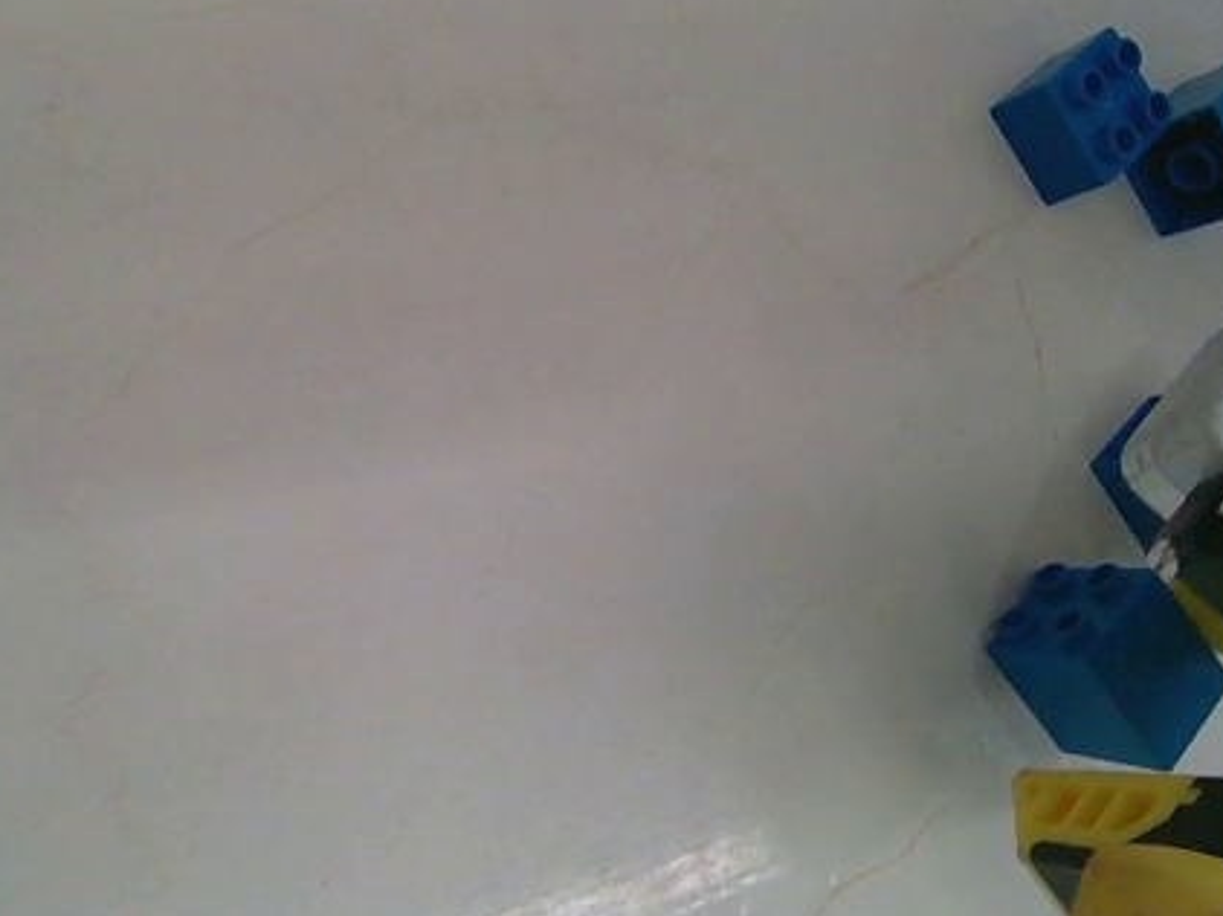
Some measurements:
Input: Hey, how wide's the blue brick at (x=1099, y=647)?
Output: 42 millimetres
